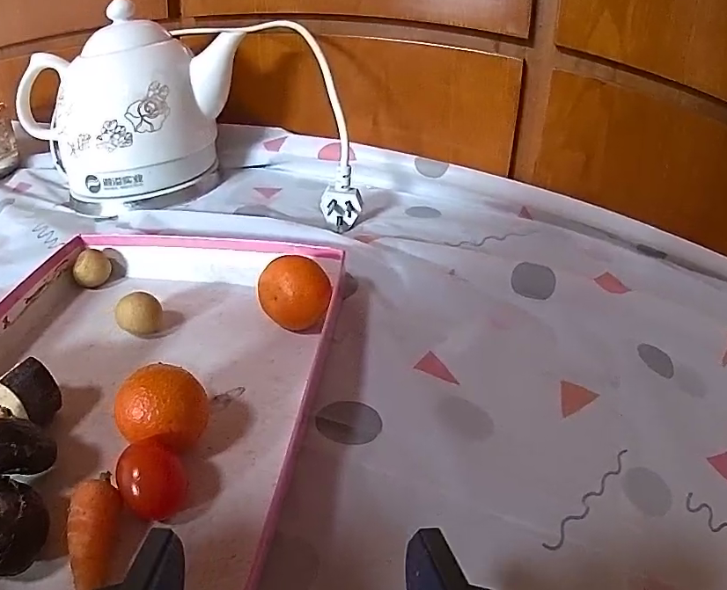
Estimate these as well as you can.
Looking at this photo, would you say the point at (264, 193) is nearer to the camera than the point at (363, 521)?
no
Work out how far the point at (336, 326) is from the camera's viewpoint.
0.308m
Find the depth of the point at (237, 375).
0.265m
